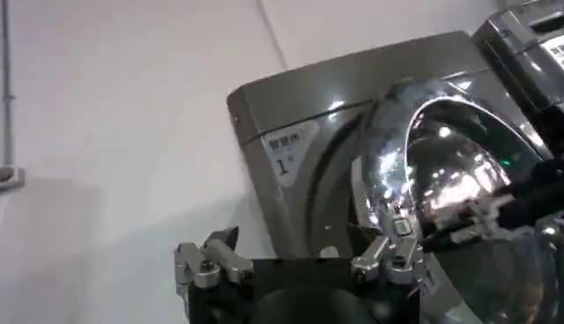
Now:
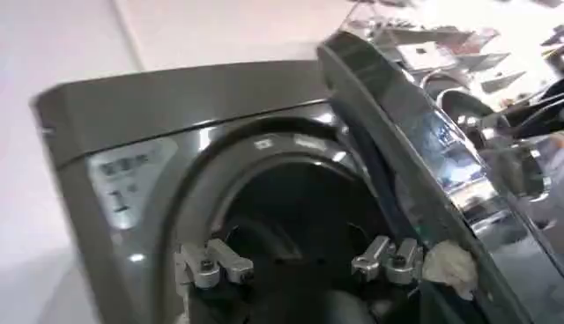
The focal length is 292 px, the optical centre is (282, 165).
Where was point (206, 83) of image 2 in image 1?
[340, 72]
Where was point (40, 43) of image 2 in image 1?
[208, 42]
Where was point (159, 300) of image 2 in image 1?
[309, 236]
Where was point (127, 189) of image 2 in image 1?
[287, 159]
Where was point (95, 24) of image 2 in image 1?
[242, 18]
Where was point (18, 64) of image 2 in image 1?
[196, 62]
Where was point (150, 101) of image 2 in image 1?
[298, 92]
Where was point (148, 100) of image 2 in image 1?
[297, 92]
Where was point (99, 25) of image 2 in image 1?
[245, 19]
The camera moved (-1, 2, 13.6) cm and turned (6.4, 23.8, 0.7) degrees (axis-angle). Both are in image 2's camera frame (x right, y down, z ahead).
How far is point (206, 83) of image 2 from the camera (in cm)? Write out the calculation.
In image 1: (340, 72)
Lens distortion: small
With the camera's turn undone = (340, 72) rotated by (-6.4, -23.8, -0.7) degrees = (216, 107)
Disparity in y = 107 - 83 = 24 px
Pixels from centre = 107 - 165 = -58 px
Depth = (focal length · move down - pixels from centre · move ahead) / disparity = (292 · 2 - (-58) · 13.6) / 24 = (584 - (-788.8)) / 24 = 1372.8 / 24 = 57.2 cm
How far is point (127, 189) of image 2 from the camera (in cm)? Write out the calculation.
In image 1: (287, 159)
Lens distortion: small
With the camera's turn undone = (287, 159) rotated by (-6.4, -23.8, -0.7) degrees = (159, 194)
Disparity in x = 159 - 127 = 32 px
Pixels from centre = 159 - 282 = -123 px
Depth = (focal length · move right - pixels from centre · move ahead) / disparity = (292 · (-1) - (-123) · 13.6) / 32 = (-292 - (-1672.8)) / 32 = 1380.8 / 32 = 43.1 cm
